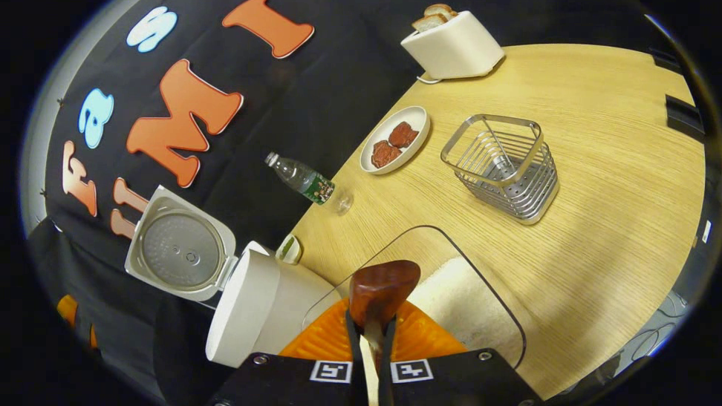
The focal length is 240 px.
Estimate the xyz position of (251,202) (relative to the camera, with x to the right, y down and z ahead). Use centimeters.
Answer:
(-34.4, 0.1, 69.1)

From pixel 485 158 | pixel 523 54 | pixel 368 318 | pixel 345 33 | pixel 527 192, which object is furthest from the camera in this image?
pixel 345 33

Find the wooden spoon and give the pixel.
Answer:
[382, 287]

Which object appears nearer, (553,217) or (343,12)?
(553,217)

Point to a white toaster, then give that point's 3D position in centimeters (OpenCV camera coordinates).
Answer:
(451, 49), at (17.3, -33.3, 34.0)

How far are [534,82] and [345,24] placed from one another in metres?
0.568

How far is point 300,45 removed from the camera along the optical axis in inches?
20.49

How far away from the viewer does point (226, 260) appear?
48.7cm

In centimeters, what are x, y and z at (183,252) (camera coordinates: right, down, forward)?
(-39.4, 13.1, 41.0)

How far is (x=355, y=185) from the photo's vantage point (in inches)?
23.18

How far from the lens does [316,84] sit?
59.8 cm

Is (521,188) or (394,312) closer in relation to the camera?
(394,312)

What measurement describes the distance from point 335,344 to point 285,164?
1.437 feet

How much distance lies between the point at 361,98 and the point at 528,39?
632 millimetres

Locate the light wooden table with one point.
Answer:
(605, 164)

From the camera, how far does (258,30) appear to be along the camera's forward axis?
45.3 centimetres

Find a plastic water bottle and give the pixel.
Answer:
[304, 179]

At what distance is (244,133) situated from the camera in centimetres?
59.8

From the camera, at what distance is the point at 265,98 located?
22.46 inches

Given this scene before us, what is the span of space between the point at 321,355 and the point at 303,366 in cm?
1.4

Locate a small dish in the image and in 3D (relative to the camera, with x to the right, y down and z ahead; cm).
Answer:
(289, 249), at (-21.2, 15.6, 67.1)

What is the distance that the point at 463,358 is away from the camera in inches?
2.50

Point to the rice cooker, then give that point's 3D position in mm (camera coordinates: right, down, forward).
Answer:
[256,306], at (-118, 134, 228)
